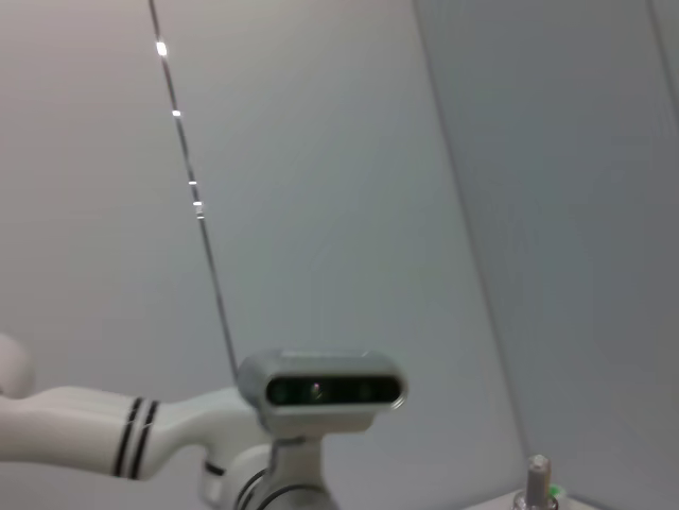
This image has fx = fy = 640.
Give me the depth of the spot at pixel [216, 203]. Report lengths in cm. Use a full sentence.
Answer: The spot at pixel [216, 203] is at a depth of 84.9 cm.
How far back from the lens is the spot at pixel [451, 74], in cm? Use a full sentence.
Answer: In camera coordinates, the spot at pixel [451, 74] has a depth of 89.9 cm.
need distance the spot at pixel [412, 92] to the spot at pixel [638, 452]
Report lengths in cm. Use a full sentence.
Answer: The spot at pixel [638, 452] lies at a distance from the spot at pixel [412, 92] of about 54.9 cm.
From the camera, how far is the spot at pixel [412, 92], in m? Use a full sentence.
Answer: The distance from the camera to the spot at pixel [412, 92] is 0.931 m.
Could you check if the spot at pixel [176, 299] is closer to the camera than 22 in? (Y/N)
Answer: N
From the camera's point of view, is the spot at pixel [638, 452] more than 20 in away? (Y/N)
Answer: Y
